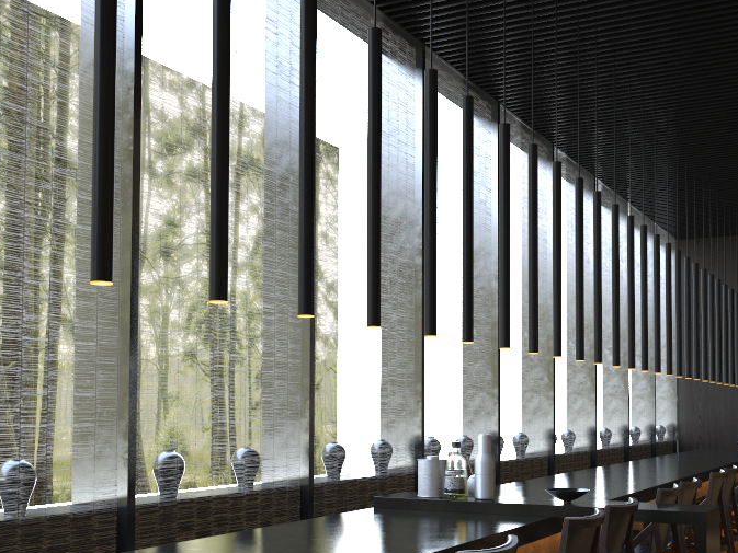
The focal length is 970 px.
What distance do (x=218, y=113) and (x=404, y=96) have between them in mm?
4310

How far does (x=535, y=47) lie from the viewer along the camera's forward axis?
24.3 ft

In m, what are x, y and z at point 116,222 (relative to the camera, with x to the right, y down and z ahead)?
(-1.16, -0.24, 4.56)

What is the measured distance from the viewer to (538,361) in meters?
9.44

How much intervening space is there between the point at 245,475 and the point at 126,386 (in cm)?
117

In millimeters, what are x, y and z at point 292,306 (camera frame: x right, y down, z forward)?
(-448, 176, 5718)

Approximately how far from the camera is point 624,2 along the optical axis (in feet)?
21.6

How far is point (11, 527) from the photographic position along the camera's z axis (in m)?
3.86

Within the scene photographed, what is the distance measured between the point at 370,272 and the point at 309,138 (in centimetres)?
66

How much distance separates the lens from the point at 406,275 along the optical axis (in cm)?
703

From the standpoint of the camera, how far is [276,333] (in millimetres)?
5870

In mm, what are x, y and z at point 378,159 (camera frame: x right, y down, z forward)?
(43, -486, 4123)

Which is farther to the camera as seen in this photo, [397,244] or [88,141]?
[397,244]

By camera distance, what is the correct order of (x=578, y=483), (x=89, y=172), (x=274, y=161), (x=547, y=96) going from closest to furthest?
(x=89, y=172) → (x=274, y=161) → (x=578, y=483) → (x=547, y=96)

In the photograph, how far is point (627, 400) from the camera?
1218 centimetres

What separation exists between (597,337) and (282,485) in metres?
2.70

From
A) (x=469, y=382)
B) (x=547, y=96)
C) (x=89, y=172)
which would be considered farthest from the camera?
(x=547, y=96)

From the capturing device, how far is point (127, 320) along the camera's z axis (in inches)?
176

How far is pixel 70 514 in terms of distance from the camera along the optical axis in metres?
4.13

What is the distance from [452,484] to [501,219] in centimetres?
149

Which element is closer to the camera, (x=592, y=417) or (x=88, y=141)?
(x=88, y=141)

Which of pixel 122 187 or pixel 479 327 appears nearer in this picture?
pixel 122 187

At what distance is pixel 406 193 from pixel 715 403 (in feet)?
30.5
